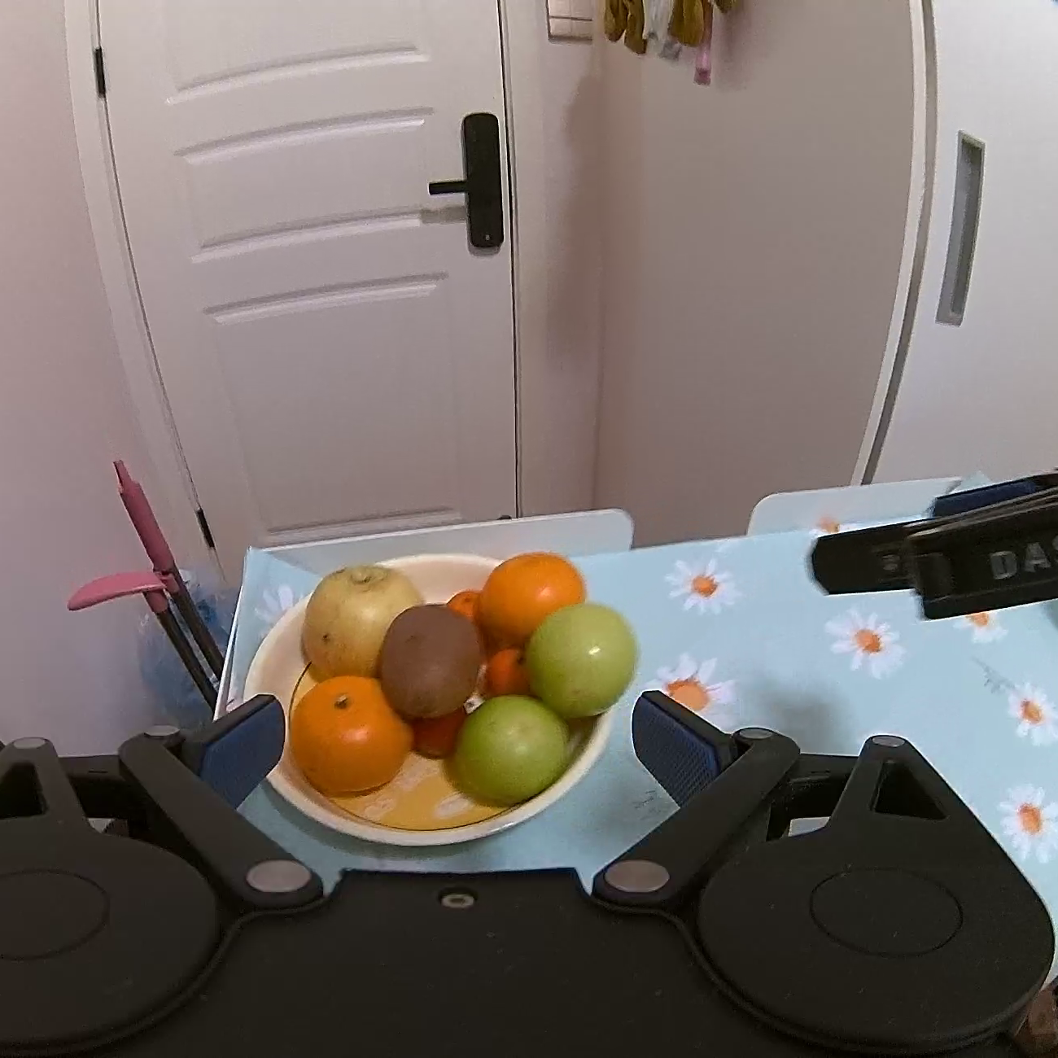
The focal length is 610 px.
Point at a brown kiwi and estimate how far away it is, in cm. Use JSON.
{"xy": [431, 658], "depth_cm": 28.2}
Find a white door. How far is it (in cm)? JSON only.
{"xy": [336, 309], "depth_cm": 111.5}
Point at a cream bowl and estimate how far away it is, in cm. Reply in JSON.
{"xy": [396, 809], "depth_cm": 28.7}
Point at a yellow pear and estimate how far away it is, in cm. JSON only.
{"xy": [356, 619], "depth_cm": 31.7}
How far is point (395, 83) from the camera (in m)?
0.85
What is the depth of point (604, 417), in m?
1.31
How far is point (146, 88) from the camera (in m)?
0.76
